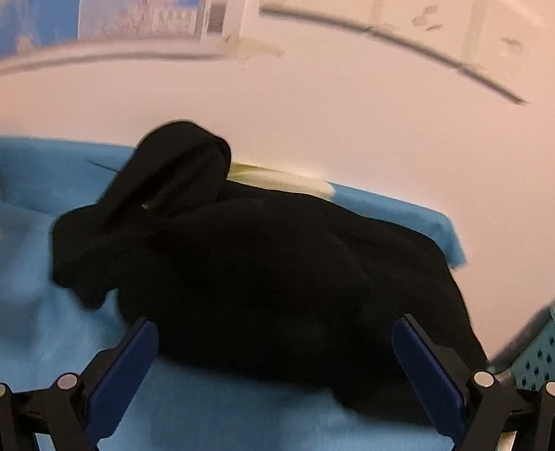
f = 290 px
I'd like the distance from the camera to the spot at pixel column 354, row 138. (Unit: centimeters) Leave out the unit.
24.3
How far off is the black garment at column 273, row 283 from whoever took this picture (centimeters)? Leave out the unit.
16.5
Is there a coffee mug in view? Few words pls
No, no mug visible.
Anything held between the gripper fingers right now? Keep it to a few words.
Nothing, gripper's open and empty.
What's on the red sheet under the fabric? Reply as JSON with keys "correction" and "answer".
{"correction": "the sheet is blue, not red", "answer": "a crumpled piece of black fabric"}
